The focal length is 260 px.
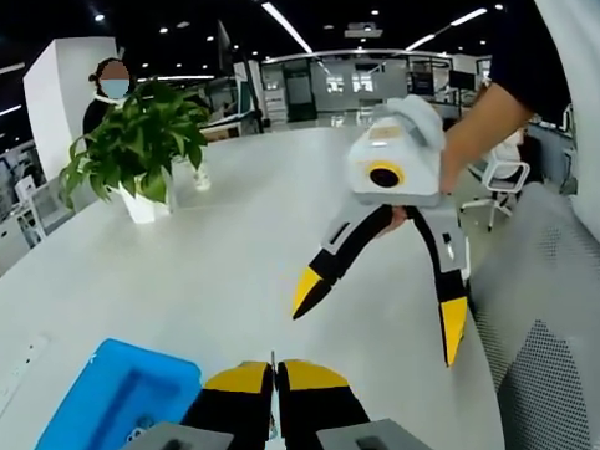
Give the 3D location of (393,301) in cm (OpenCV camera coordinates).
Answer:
(11.1, 8.6, 28.2)

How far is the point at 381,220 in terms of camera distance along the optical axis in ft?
0.780

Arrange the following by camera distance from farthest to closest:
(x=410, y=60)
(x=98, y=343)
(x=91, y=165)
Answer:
(x=410, y=60) > (x=91, y=165) > (x=98, y=343)

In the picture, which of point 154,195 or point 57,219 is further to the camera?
point 57,219

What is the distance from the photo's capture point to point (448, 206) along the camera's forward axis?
0.642 feet

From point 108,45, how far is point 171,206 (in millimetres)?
3503

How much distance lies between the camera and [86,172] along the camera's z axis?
1.356 ft

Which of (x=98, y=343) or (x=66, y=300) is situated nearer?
(x=98, y=343)

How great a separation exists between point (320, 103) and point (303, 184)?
18.205ft

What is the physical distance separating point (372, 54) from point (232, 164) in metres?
5.582

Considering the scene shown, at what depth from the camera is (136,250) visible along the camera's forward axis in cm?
45.4

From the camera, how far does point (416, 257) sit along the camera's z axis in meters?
0.347

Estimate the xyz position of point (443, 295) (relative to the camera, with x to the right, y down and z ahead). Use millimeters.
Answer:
(108, 49, 169)

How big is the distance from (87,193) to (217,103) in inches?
149.71

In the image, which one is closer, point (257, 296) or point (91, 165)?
point (257, 296)

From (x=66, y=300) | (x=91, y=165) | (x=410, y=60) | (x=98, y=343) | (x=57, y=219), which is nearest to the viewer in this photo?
(x=98, y=343)

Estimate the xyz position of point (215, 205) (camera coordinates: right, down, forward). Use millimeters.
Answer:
(-200, -48, 604)

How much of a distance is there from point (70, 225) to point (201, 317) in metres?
0.835

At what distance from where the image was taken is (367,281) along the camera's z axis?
1.043 feet

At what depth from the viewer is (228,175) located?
0.829 metres

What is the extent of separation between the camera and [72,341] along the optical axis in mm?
240

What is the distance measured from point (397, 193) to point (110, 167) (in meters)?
0.515

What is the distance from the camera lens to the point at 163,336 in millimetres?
260
